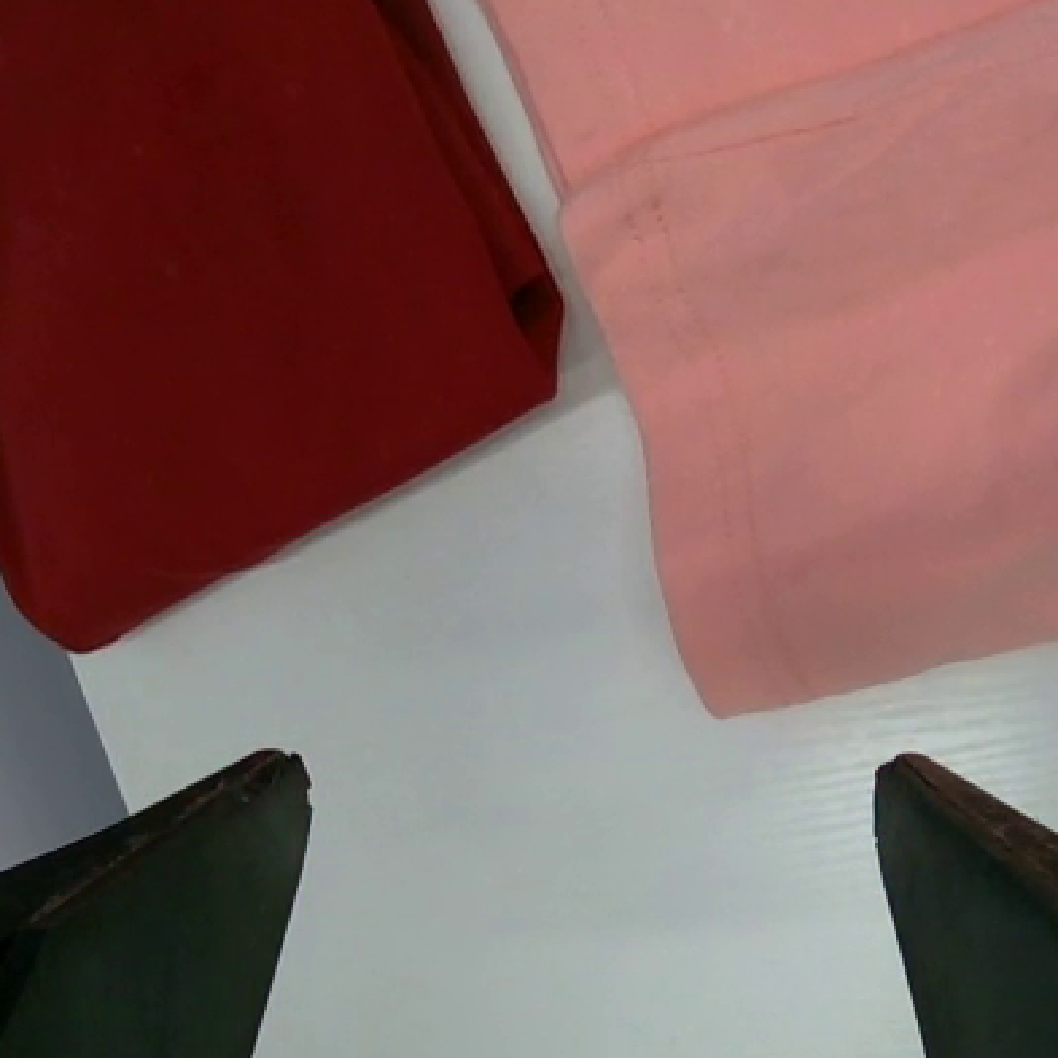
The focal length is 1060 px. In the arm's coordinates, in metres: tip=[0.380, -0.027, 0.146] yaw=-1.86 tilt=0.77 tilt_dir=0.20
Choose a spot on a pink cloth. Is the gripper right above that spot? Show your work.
Pink cloth: pixel (1037, 316)
Spot straight below the gripper: (788, 620)
Gap right in the picture ≈ 0.049 m
Gap up in the picture ≈ 0.067 m
Picture right, in the arm's axes = (cos(yaw), sin(yaw)) = (cos(-1.86), sin(-1.86)) = (-0.285, -0.958)
Picture up, in the arm's axes = (-sin(yaw), cos(yaw)) = (0.958, -0.285)
Move = gap right × picture right + gap up × picture up = 0.049 × (-0.285, -0.958) + 0.067 × (0.958, -0.285) = (0.050, -0.066) m
Target = tip + move = (0.380, -0.027) + (0.050, -0.066) = (0.430, -0.093) m
Length of the move = √(0.050² + (-0.066)²) = 0.083 m
Lined up (within 0.02 m)? 0.083 ≥ 0.02, so no
